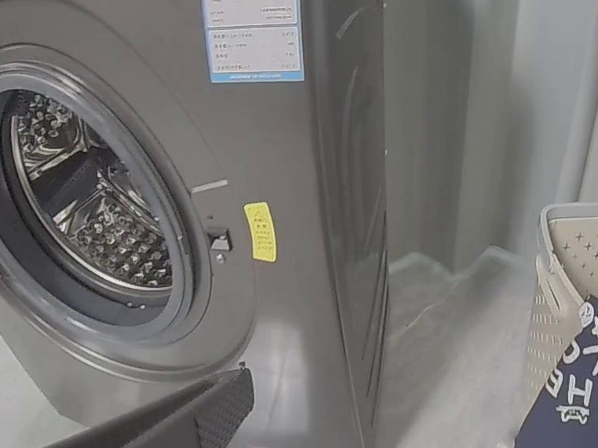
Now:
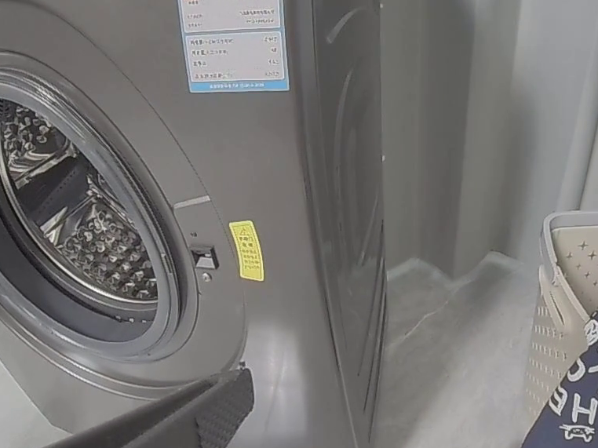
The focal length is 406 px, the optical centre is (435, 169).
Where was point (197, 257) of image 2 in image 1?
[212, 239]
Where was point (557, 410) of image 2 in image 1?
[553, 392]
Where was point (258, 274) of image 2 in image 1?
[270, 255]
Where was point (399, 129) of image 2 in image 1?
[400, 125]
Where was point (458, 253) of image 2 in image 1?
[458, 247]
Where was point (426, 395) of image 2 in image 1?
[427, 383]
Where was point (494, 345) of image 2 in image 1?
[493, 336]
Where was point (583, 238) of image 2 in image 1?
[579, 229]
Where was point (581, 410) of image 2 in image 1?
[577, 392]
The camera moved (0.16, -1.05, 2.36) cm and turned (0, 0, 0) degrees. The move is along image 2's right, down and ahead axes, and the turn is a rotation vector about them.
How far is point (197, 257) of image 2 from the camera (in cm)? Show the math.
Match in image 1: (212, 239)
Lens distortion: too large to triangulate
Depth by eye ≈ 30.3 cm
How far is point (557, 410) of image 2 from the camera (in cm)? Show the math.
Match in image 1: (553, 392)
Lens distortion: too large to triangulate
Depth by eye ≈ 41.1 cm
